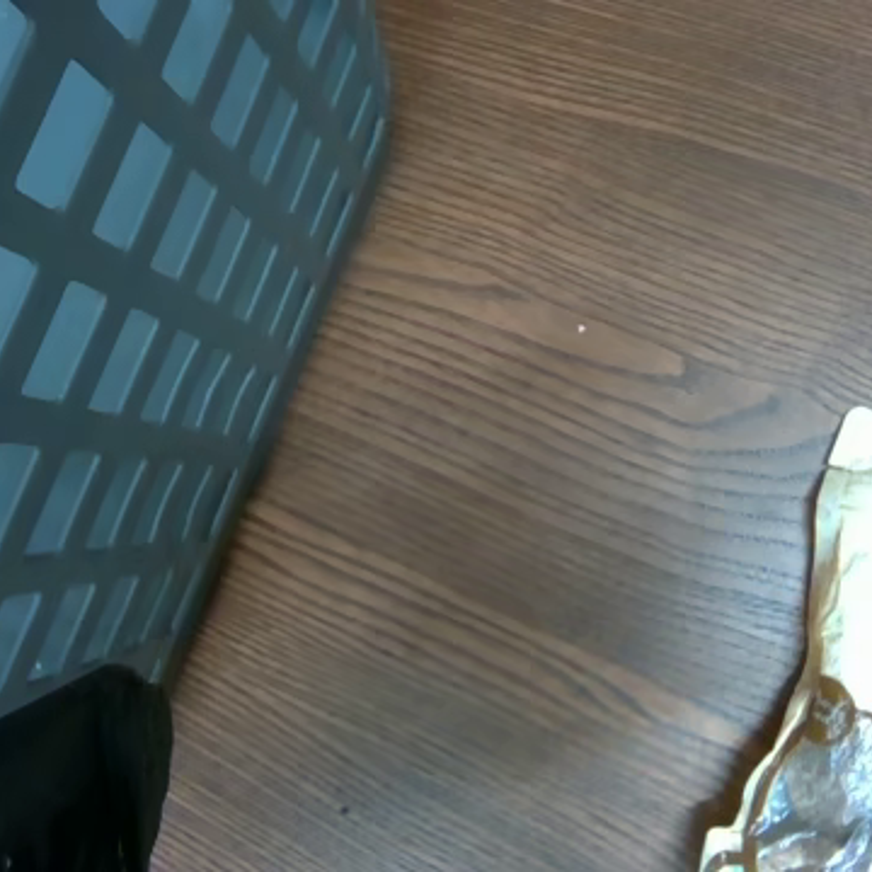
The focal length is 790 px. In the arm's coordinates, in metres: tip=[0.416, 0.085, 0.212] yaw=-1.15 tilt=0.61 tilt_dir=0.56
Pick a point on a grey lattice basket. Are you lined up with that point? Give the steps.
Grey lattice basket: pixel (64, 173)
Going straight down, the gripper lands at: (580, 603)
Error right in the picture: about -0.095 m
Error up in the picture: about 0.091 m
Picture right, in the arm's axes = (cos(yaw), sin(yaw)) = (cos(-1.15), sin(-1.15)) = (0.408, -0.913)
Picture up, in the arm's axes = (-sin(yaw), cos(yaw)) = (0.913, 0.408)
Move = error right * picture right + error up * picture up = -0.095 * (0.408, -0.913) + 0.091 * (0.913, 0.408) = (0.044, 0.124) m
Target = tip + move = (0.416, 0.085) + (0.044, 0.124) = (0.460, 0.209) m
Length of the move = sqrt(0.044^2 + 0.124^2) = 0.132 m
Lined up (within 0.02 m)? 0.132 >= 0.02, so no
